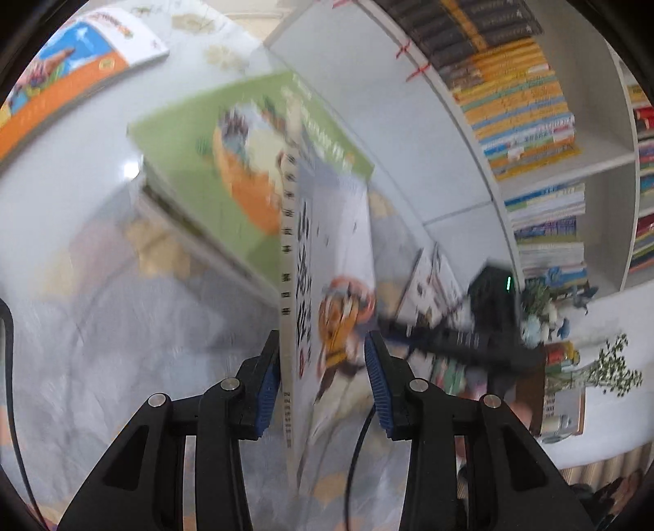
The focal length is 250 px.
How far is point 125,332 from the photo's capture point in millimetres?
126

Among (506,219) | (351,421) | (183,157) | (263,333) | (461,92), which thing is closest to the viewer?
(183,157)

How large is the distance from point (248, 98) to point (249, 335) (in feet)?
0.634

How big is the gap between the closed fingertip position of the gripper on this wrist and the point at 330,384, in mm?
129

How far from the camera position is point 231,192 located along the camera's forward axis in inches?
5.57

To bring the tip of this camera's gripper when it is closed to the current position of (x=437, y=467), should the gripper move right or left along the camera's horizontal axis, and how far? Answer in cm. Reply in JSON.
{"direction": "right", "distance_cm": 2.7}

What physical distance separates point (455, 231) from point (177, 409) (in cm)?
57.5

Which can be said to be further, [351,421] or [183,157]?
[351,421]

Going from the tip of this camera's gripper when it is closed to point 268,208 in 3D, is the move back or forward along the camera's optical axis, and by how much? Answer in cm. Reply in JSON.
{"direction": "forward", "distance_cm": 2.9}

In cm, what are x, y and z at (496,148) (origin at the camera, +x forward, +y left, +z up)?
(35.7, -32.9, 23.9)

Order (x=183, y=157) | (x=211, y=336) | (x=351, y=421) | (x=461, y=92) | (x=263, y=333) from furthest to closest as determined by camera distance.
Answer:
(x=461, y=92) > (x=351, y=421) > (x=263, y=333) > (x=211, y=336) > (x=183, y=157)

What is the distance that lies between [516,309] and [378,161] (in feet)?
1.171

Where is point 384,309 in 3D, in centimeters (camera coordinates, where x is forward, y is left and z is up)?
(33.1, -8.1, -5.0)

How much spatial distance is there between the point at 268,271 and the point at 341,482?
25.2 cm

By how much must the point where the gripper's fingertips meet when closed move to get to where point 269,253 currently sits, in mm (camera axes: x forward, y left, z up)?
(23, 34, 46)

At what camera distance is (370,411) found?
26.8 centimetres

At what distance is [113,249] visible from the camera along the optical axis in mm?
129

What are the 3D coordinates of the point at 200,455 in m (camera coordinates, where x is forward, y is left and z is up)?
(0.045, 0.031, -0.046)

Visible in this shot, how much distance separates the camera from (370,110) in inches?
14.10

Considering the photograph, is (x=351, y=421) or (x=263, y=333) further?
(x=351, y=421)

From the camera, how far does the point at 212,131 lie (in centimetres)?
13.4

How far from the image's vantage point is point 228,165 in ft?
0.465

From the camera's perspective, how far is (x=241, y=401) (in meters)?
0.070

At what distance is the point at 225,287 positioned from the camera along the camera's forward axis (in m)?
0.186

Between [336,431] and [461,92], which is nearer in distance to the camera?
[336,431]

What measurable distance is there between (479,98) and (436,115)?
0.103 m

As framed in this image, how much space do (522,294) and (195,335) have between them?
0.750m
